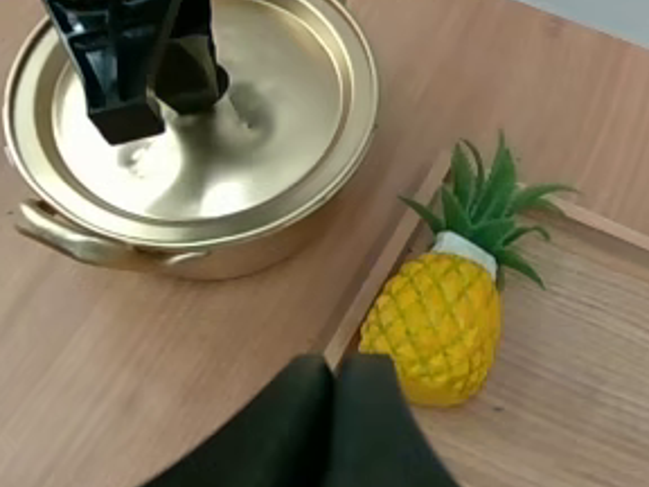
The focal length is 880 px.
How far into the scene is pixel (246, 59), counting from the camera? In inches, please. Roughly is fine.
17

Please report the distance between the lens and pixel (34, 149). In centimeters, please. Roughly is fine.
40

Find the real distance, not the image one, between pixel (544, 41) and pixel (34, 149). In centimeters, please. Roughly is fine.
30

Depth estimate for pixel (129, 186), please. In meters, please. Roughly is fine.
0.40

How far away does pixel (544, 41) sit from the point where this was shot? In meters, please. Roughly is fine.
0.52

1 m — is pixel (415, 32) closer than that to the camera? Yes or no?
Yes.

